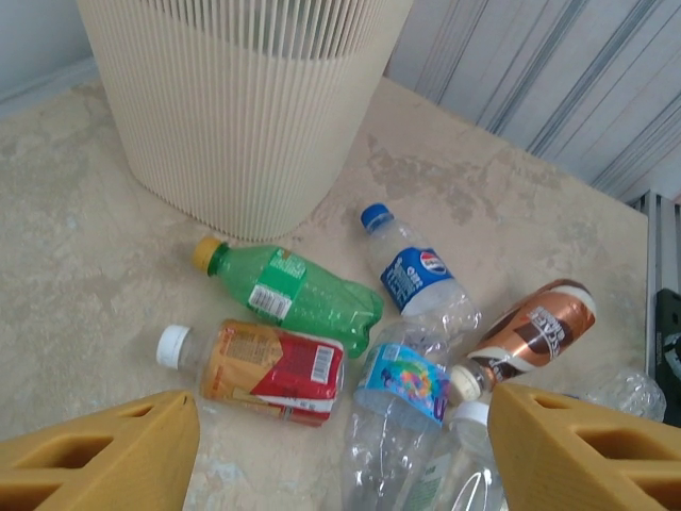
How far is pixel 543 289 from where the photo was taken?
0.393 metres

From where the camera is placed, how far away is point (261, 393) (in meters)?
0.277

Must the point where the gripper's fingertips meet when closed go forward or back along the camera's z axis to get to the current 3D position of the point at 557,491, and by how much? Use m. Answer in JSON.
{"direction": "back", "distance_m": 0.029}

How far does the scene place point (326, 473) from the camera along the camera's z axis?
300 mm

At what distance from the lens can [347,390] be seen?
13.39 inches

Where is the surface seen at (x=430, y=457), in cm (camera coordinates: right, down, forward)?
(7.2, 15.5, 31.3)

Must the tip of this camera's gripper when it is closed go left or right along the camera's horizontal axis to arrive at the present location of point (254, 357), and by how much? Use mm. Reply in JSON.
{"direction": "left", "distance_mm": 56}

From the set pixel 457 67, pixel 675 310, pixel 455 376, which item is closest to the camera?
pixel 455 376

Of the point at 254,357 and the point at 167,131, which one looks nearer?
the point at 254,357

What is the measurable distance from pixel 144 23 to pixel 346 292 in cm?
23.0

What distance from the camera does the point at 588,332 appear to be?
44.0 centimetres

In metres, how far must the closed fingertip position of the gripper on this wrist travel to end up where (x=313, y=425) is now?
0.218

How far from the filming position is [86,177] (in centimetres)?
40.8

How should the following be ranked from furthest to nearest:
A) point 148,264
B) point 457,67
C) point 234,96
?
point 457,67 → point 148,264 → point 234,96

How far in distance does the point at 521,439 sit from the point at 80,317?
0.345 metres

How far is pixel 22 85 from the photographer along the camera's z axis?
1.622ft

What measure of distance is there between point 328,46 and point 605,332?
413 millimetres

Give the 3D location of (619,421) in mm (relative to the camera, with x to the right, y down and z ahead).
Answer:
(49, 29, 70)

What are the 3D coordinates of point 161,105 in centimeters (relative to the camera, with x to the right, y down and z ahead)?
(-13.0, -10.9, 30.6)

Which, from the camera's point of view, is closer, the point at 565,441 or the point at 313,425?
the point at 565,441

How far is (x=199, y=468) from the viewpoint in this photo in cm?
28.4

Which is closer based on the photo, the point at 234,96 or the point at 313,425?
the point at 234,96

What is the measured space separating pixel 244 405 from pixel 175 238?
0.594 ft

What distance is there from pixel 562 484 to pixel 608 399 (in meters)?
0.334

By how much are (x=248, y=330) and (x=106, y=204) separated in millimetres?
211

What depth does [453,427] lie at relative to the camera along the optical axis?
0.316 m

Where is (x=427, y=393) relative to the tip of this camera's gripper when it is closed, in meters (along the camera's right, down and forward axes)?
(0.066, 0.068, 0.209)
